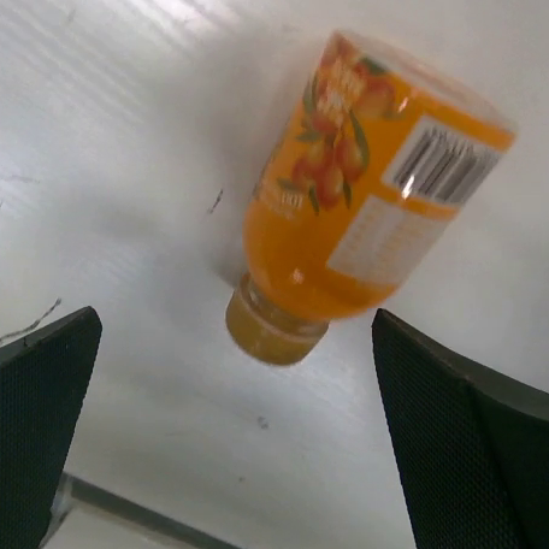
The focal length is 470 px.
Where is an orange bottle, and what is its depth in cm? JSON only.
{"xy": [387, 146], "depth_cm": 12.1}
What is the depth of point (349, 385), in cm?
23.7
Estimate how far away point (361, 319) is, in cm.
22.2
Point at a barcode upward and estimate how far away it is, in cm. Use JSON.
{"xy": [440, 166], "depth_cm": 12.7}
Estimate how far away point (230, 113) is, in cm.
18.3
